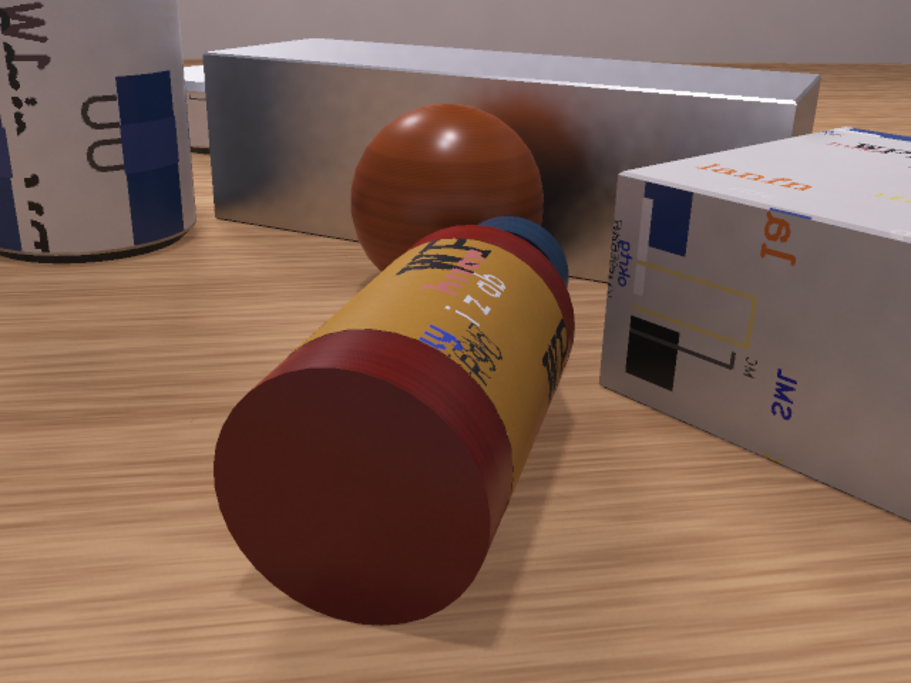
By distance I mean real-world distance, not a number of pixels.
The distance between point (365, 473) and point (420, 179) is 13.0 cm.
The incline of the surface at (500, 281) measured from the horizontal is 30°.
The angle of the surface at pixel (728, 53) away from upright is 0°.
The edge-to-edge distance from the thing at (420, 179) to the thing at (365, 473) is 1.3 cm.
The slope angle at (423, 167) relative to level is 58°.
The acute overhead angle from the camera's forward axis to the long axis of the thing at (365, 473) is 15°.
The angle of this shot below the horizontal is 23°.
